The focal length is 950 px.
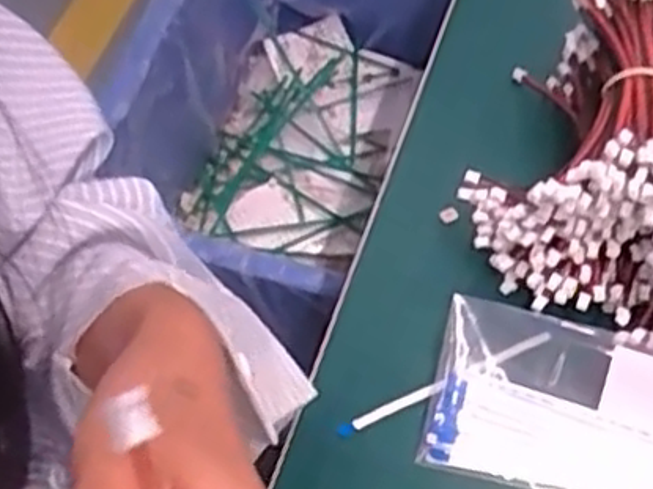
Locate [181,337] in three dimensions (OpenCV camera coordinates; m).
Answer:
(-0.044, 0.028, 0.290)

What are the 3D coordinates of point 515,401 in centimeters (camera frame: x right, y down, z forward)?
(8.6, 7.2, 42.8)

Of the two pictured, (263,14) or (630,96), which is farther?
(263,14)

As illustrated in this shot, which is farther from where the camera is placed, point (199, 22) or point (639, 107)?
point (199, 22)

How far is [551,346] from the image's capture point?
428 mm

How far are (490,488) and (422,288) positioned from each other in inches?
4.33

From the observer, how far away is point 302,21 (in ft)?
3.19

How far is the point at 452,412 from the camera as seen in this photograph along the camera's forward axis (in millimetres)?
429

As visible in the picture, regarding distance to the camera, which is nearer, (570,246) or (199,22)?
(570,246)

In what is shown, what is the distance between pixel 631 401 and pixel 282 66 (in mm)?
629

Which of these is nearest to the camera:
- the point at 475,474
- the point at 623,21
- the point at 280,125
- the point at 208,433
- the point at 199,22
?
the point at 208,433

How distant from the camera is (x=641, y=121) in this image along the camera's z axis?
436mm

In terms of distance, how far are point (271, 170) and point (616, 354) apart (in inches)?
20.36

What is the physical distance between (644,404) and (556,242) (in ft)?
0.28

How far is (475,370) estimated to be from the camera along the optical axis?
1.427 ft

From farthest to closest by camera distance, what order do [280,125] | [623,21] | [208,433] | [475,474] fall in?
[280,125]
[623,21]
[475,474]
[208,433]

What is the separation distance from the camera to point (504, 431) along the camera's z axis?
0.42 meters

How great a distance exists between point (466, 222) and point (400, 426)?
112 mm

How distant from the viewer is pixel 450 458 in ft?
1.38

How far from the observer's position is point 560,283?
43.3cm

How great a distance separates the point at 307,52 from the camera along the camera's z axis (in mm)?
982

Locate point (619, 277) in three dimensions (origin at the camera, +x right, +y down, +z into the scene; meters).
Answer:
(0.137, 0.015, 0.436)

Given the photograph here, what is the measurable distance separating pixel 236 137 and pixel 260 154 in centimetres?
3.6
